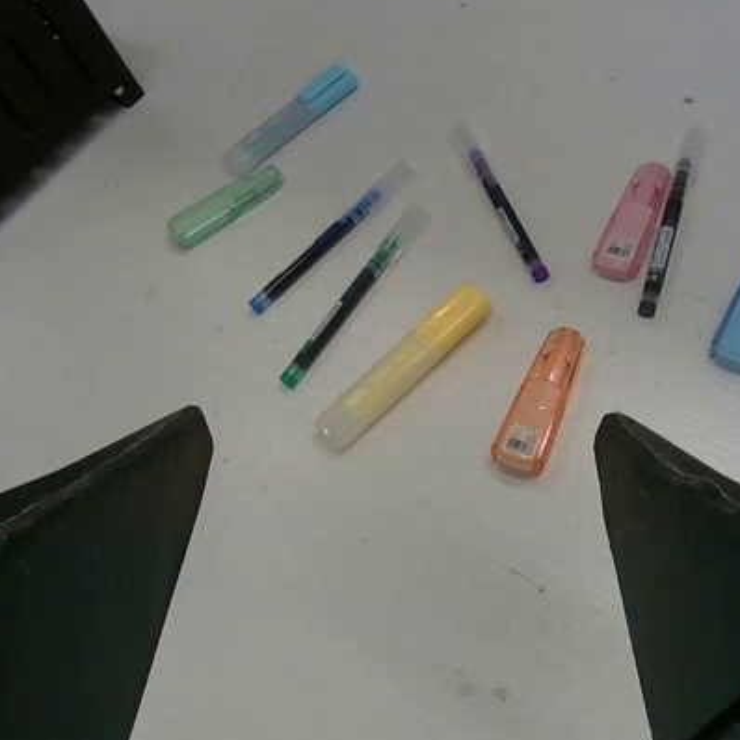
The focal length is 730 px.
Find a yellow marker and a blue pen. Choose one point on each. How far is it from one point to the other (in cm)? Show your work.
Yellow marker: pixel (437, 335), depth ≈ 40.0 cm
Blue pen: pixel (333, 84), depth ≈ 53.5 cm
Difference in the image plane ≈ 20.2 cm
Depth difference = 53.5 − 40.0 = 13.5 cm
Straight-line distance = √(difference in the image plane² + depth difference²) = √(20.2² + 13.5²) = 24.3 cm
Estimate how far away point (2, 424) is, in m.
0.45
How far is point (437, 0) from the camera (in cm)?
58.7
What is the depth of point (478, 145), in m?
0.49
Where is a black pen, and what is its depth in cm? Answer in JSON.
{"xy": [694, 140], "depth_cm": 45.6}
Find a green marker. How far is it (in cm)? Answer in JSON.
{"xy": [413, 220], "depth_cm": 46.7}
